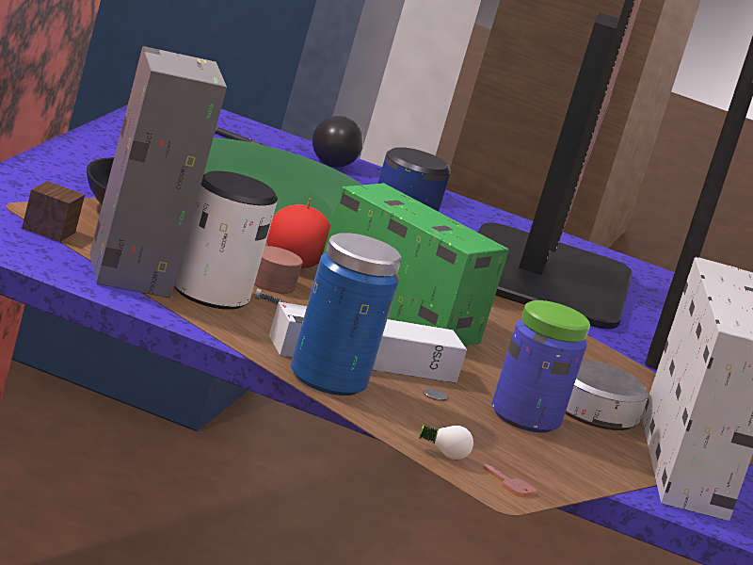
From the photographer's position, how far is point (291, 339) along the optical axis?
2405 millimetres

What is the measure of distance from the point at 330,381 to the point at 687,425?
30.9 cm

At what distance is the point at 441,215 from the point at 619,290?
1.020 feet

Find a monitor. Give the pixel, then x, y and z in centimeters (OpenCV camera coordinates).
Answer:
[570,265], at (20.5, -1.8, 286.6)

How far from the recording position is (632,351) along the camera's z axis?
8.824ft

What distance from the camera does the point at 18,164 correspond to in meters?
2.713

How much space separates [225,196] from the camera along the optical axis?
2440 millimetres

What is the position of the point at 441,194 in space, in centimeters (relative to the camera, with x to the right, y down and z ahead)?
(6.4, -8.7, 267.0)

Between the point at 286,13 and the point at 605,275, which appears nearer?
the point at 605,275

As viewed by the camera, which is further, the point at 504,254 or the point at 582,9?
the point at 582,9

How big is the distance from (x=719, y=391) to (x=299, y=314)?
386 mm

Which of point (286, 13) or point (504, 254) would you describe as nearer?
point (504, 254)

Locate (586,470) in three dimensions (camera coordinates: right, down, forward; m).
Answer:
(0.182, 0.163, 2.353)

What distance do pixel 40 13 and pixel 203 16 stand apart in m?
0.962

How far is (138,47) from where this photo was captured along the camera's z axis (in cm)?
395.2

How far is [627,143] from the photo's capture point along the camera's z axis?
207.81 inches

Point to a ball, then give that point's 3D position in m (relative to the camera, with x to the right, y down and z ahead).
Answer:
(338, 141), at (-0.042, -0.154, 2.971)

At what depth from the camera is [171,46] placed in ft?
12.913

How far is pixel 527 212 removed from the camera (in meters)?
5.271
